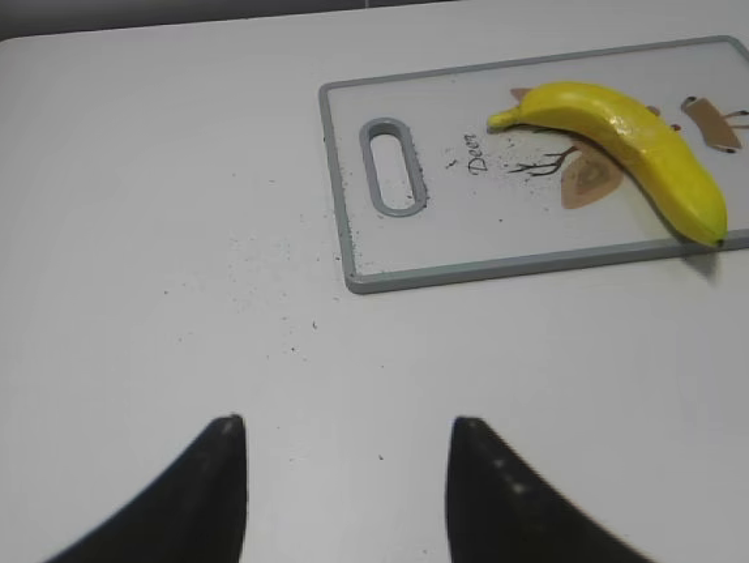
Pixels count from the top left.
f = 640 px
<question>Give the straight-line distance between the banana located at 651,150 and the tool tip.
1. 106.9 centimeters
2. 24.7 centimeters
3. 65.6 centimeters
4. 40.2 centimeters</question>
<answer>4.</answer>
